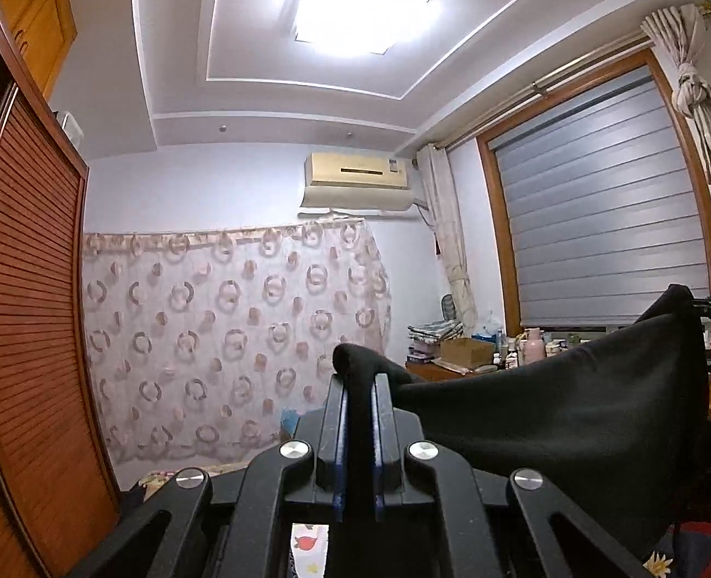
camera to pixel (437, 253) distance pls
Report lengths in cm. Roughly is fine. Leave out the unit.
274

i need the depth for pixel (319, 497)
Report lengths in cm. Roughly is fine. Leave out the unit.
6

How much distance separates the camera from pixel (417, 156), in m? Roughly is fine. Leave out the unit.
2.66

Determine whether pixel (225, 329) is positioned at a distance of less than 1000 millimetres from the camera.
no

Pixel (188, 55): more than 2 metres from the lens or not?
no

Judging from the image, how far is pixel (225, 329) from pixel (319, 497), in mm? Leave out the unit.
2185

